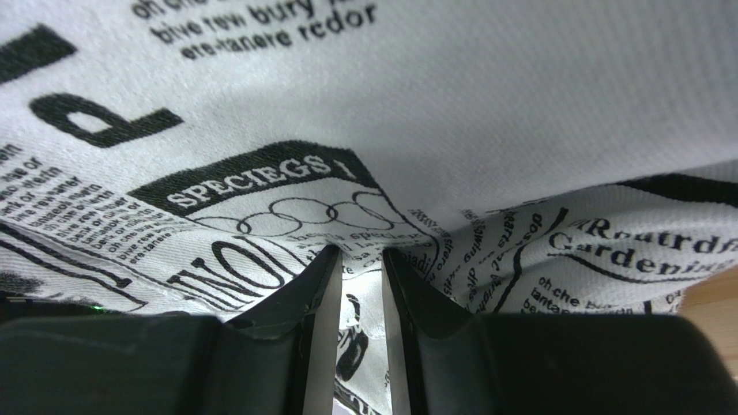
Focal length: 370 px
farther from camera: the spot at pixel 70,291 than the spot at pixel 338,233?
Yep
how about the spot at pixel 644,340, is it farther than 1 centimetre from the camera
Yep
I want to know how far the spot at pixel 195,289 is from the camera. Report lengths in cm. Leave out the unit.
16.4
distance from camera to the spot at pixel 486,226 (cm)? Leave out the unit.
10.5
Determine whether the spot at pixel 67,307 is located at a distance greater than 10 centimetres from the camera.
Yep
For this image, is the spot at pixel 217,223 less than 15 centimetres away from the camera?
Yep
